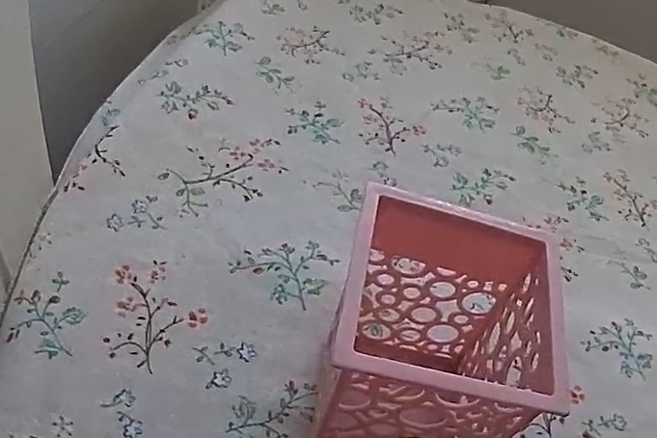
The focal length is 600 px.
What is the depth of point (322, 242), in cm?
32.2
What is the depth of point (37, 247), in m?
0.249
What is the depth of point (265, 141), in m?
0.357
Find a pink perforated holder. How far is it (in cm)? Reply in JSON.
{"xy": [448, 334], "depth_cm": 27.8}
